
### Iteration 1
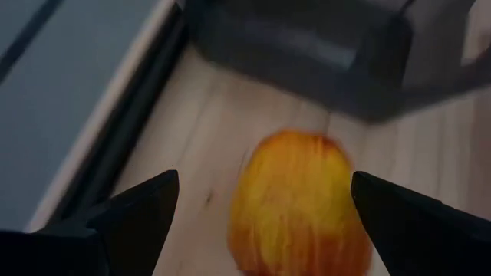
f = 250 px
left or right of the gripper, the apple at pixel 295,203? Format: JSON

{"answer": "right"}


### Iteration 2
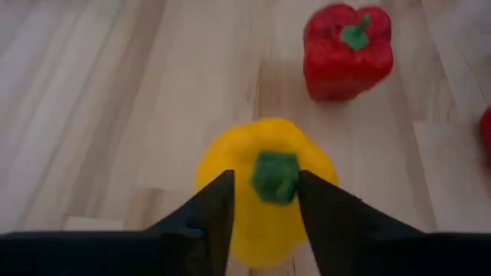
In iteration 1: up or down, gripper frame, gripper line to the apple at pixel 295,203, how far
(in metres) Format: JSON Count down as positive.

{"down_m": 0.008}

